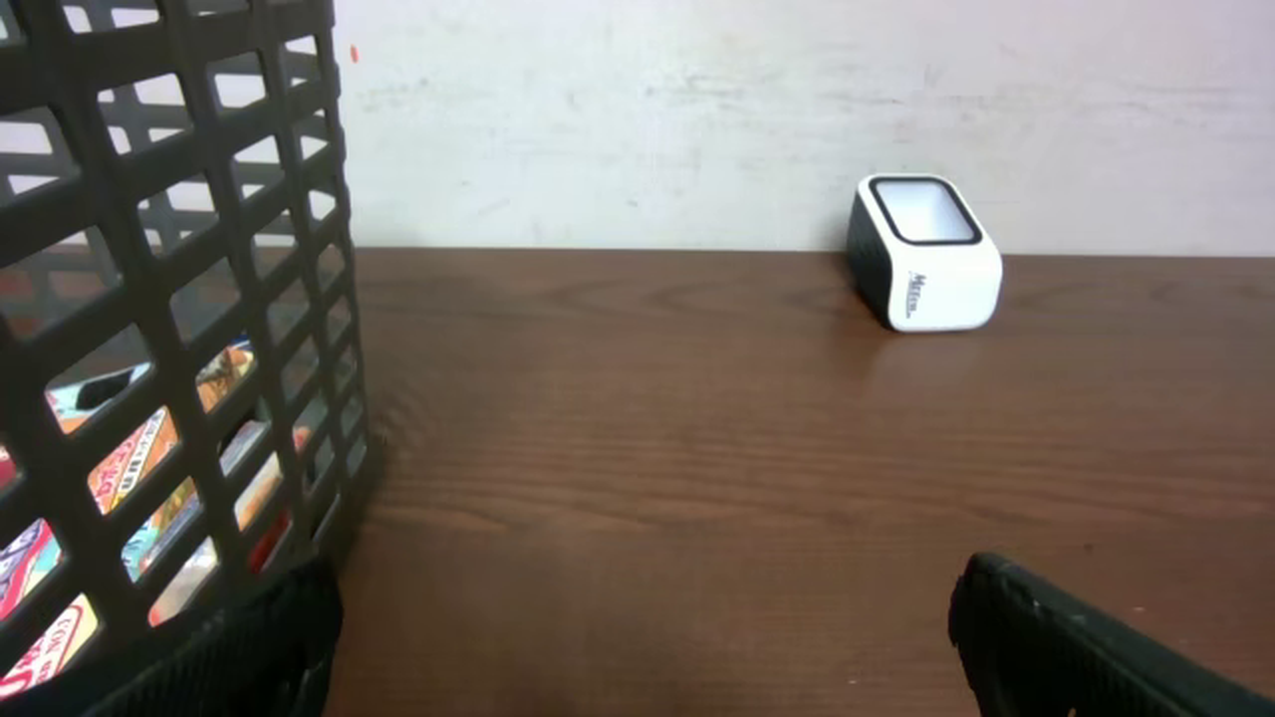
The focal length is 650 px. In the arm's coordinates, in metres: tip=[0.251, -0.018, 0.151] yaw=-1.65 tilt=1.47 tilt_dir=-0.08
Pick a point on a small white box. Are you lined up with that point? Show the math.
Small white box: pixel (929, 279)
Going straight down, the gripper lands: below the picture
Offset right in the picture ≈ 0.212 m
Offset up in the picture ≈ 0.365 m
Picture right, in the arm's axes = (cos(yaw), sin(yaw)) = (cos(-1.65), sin(-1.65)) = (-0.079, -0.997)
Picture up, in the arm's axes = (-sin(yaw), cos(yaw)) = (0.997, -0.079)
Move = offset right × picture right + offset up × picture up = 0.212 × (-0.079, -0.997) + 0.365 × (0.997, -0.079) = (0.347, -0.240) m
Goal = tip + move = (0.251, -0.018) + (0.347, -0.240) = (0.598, -0.258) m
Distance to move = √(0.347² + (-0.240)²) = 0.422 m
Lined up (within 0.02 m)? 0.422 ≥ 0.02, so no
